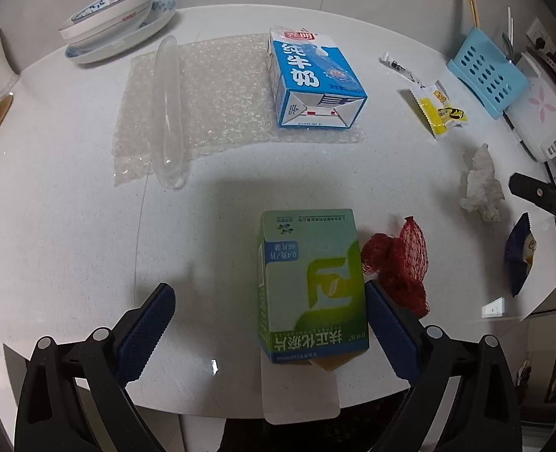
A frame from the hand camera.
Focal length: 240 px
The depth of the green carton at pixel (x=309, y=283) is 104 millimetres.
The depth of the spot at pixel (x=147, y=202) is 153 millimetres.
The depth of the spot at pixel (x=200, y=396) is 119 millimetres.
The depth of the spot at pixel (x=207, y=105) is 184 millimetres.
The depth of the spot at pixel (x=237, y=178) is 167 millimetres.
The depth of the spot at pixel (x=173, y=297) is 106 millimetres.
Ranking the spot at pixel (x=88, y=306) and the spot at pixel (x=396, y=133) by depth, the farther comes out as the spot at pixel (x=396, y=133).
